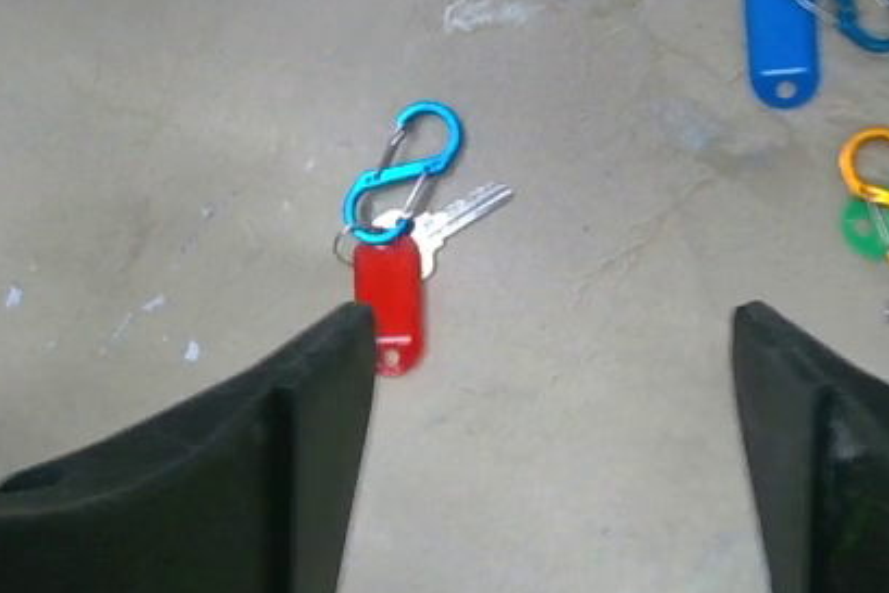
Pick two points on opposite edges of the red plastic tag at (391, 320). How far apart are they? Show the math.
Real size ≈ 4.3 cm
Edge pixels: (385, 245), (396, 375)
Size in the image = √((396 - 385)² + (375 - 245)²) = 130 px
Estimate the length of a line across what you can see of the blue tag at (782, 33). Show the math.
Real size ≈ 2.2 cm
Edge pixels: (746, 37), (817, 31)
Size in the image = √((817 - 746)² + (37 - 31)²) = 71 px
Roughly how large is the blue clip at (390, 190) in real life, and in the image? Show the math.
Real size ≈ 5.2 cm
Edge pixels: (359, 240), (445, 106)
Size in the image = √((445 - 359)² + (240 - 106)²) = 159 px
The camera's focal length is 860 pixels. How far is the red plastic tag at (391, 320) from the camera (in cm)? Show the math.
Distance from the camera = focal length · real size / size in the image = 860 · 4.3 / 130 = 28.4 cm
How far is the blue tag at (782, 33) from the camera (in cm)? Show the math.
Distance from the camera = focal length · real size / size in the image = 860 · 2.2 / 71 = 26.6 cm
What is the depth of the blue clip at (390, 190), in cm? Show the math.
Distance from the camera = focal length · real size / size in the image = 860 · 5.2 / 159 = 28.1 cm
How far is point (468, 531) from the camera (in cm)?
27.7
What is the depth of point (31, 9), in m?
0.31
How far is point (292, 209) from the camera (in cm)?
29.1
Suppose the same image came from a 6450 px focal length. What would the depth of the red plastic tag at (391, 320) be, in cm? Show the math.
Distance from the camera = focal length · real size / size in the image = 6450 · 4.3 / 130 = 213.3 cm
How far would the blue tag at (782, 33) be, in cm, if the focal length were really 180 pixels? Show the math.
Distance from the camera = focal length · real size / size in the image = 180 · 2.2 / 71 = 5.6 cm
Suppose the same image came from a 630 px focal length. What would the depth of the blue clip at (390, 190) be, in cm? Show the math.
Distance from the camera = focal length · real size / size in the image = 630 · 5.2 / 159 = 20.6 cm
